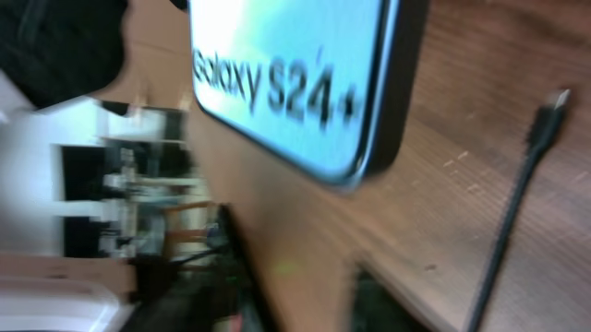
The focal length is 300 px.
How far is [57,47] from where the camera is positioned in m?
0.157

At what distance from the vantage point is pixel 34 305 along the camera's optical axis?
0.258m

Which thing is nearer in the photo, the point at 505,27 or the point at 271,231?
the point at 505,27

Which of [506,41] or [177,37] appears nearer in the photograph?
[506,41]

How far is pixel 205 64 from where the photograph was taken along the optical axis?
0.277ft

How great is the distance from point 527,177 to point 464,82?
66mm

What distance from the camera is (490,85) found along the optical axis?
168 millimetres

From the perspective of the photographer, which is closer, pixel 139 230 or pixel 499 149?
pixel 499 149

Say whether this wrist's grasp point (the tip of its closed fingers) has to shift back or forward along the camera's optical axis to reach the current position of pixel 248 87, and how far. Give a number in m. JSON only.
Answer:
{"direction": "back", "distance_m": 0.029}

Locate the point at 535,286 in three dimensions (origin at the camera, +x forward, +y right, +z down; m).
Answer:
(0.148, 0.121, 0.061)

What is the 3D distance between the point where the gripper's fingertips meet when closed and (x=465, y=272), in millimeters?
135

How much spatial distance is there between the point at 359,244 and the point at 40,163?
4422 millimetres

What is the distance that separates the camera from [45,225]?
3588 millimetres

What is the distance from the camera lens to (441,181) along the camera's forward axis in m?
0.191

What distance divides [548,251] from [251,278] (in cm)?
33.9

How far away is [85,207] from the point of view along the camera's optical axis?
325.6 centimetres

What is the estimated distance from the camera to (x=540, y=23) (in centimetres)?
14.9

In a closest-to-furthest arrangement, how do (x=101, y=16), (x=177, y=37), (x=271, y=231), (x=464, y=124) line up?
(x=101, y=16)
(x=464, y=124)
(x=271, y=231)
(x=177, y=37)

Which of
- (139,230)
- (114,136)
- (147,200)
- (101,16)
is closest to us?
(101,16)

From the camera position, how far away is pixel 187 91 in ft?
2.716

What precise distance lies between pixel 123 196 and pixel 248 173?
2878 mm

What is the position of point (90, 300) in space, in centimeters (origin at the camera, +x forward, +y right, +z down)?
(28.1, -19.2, 12.9)

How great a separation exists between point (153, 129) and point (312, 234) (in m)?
4.090

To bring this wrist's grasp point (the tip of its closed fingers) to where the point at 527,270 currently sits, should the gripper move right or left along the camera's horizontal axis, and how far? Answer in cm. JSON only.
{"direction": "right", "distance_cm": 12.0}

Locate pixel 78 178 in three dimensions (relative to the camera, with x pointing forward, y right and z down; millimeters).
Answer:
(2906, -2106, 135)

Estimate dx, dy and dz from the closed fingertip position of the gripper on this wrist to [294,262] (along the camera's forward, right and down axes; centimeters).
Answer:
(24.4, 0.1, 7.6)

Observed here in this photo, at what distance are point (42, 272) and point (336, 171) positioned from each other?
336 mm
